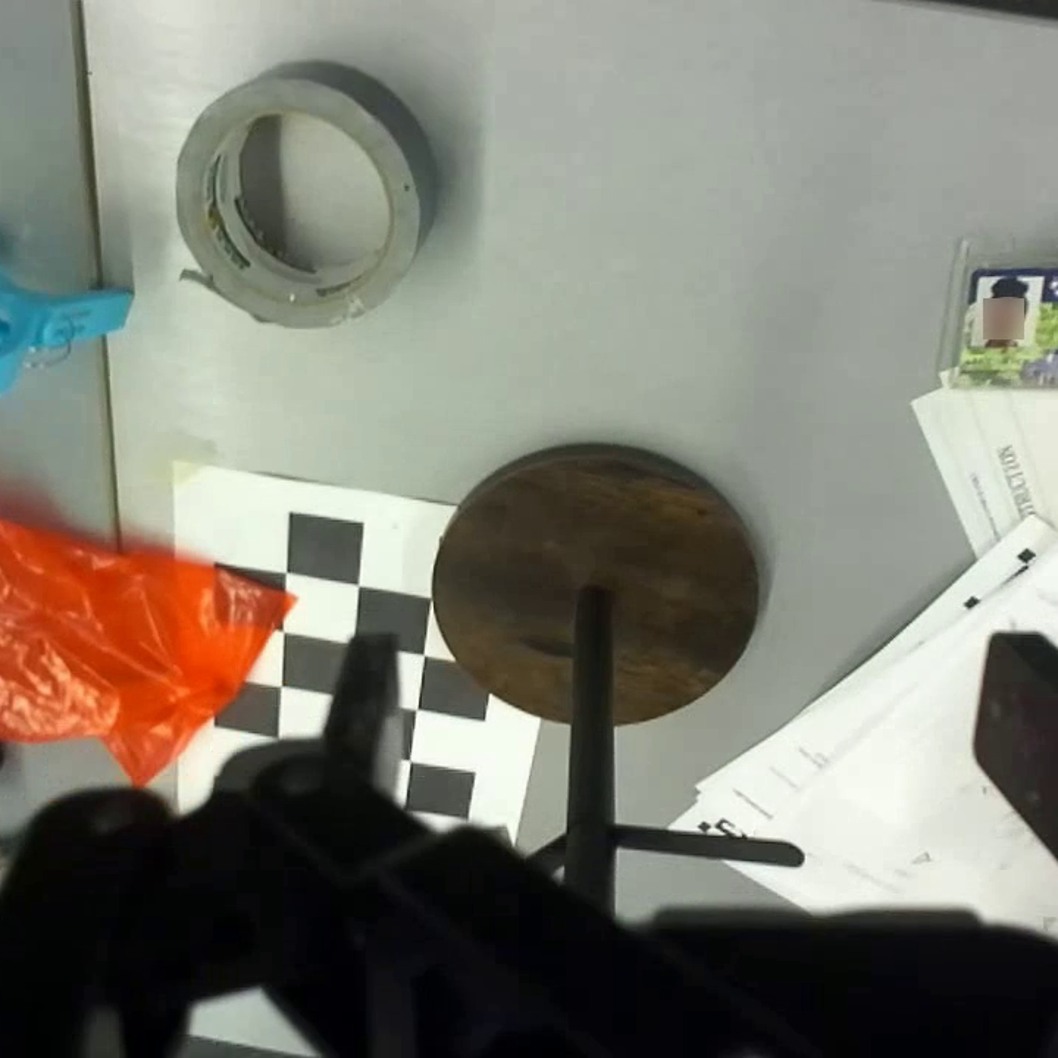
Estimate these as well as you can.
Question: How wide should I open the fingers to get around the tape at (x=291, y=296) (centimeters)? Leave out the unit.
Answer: 10.6

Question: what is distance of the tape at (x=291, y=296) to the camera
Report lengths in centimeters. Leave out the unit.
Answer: 46.3

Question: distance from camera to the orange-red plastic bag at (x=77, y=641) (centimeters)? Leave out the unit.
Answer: 59.5

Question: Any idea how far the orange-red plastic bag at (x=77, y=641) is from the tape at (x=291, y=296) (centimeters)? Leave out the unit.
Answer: 25.2

